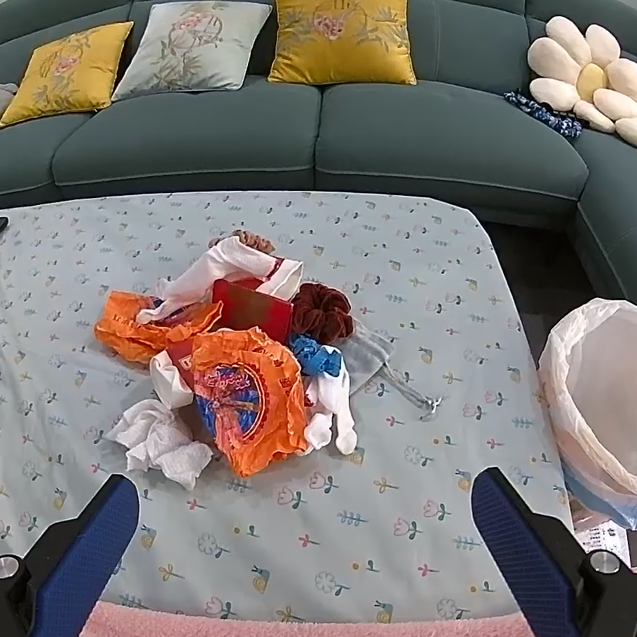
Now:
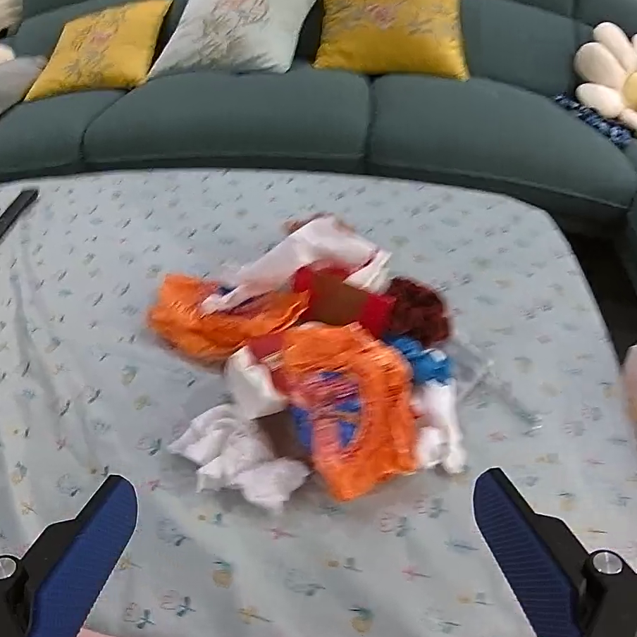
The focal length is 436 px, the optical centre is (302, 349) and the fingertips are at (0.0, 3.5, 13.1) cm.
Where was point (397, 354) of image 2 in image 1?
[285, 350]
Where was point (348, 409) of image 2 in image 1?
[247, 399]
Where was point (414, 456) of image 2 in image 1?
[304, 438]
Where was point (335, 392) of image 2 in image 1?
[233, 385]
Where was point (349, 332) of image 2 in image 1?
[249, 334]
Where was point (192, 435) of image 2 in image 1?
[123, 424]
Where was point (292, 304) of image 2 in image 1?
[210, 313]
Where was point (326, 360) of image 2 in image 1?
[226, 358]
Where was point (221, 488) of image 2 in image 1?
[147, 468]
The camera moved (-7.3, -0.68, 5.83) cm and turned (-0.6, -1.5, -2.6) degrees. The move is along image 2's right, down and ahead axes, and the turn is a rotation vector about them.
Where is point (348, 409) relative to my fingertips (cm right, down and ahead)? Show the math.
Match in image 1: (247, 399)
Lens distortion: small
With the camera's turn undone = (247, 399) rotated by (0.6, 1.5, 2.6) degrees = (257, 392)
Parallax in x = 257 - 348 = -91 px
Pixels from centre = 257 - 302 = -45 px
Depth = (focal length * move right - pixels from centre * move ahead) / parallax = (436 * (-7.3) - (-45) * 5.83) / (-91) = (-3182.8 - (-262.35)) / (-91) = -2920.45 / (-91) = 32.1 cm
Right of the camera = (x - centre x) * depth / focal length = (348 - 302) * 32.1 / 436 = 3.4 cm
Down from the camera = (y - centre y) * depth / focal length = (409 - 349) * 32.1 / 436 = 4.4 cm
Offset = (right, down, depth) - fingertips = (3.4, 4.4, 32.1) - (0.0, 3.5, 13.1) = (3.4, 0.9, 19.0) cm
Is that point where the fingertips would close? no
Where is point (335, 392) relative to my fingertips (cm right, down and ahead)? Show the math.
Match in image 1: (233, 385)
Lens distortion: small
With the camera's turn undone = (233, 385) rotated by (0.6, 1.5, 2.6) degrees = (243, 377)
Parallax in x = 243 - 335 = -92 px
Pixels from centre = 243 - 302 = -59 px
Depth = (focal length * move right - pixels from centre * move ahead) / parallax = (436 * (-7.3) - (-59) * 5.83) / (-92) = (-3182.8 - (-343.97)) / (-92) = -2838.83 / (-92) = 30.9 cm
Right of the camera = (x - centre x) * depth / focal length = (335 - 302) * 30.9 / 436 = 2.3 cm
Down from the camera = (y - centre y) * depth / focal length = (392 - 349) * 30.9 / 436 = 3.0 cm
Offset = (right, down, depth) - fingertips = (2.3, 3.0, 30.9) - (0.0, 3.5, 13.1) = (2.3, -0.5, 17.8) cm
Is that point where the fingertips would close? no
